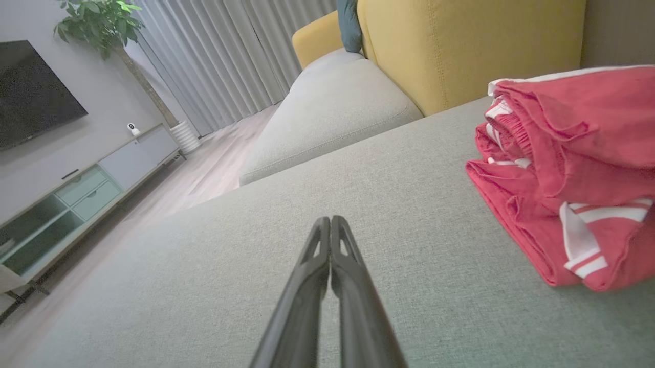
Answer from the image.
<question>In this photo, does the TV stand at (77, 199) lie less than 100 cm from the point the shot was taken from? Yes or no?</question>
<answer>no</answer>
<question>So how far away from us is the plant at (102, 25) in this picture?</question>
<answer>251 cm, roughly.</answer>
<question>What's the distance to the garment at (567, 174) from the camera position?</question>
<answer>Estimated at 15 cm.</answer>
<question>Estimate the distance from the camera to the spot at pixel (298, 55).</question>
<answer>265 cm from the camera.</answer>
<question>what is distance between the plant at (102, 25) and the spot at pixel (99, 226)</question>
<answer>Straight line: 214 cm.</answer>
